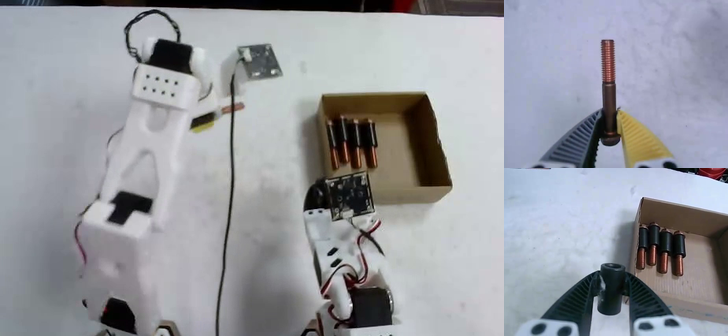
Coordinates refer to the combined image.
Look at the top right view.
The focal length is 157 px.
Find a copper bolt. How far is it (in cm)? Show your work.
Pixel: (608, 81)
Opposite edges: (610, 39), (610, 145)
Size in the image = 145 - 39 = 106 px
Real size ~ 7.4 cm
Depth = focal length * real size / size in the image = 157 * 7.4 / 106 = 11.0 cm
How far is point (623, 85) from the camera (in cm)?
21.8
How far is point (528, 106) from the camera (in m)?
0.257
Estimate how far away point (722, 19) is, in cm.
17.6
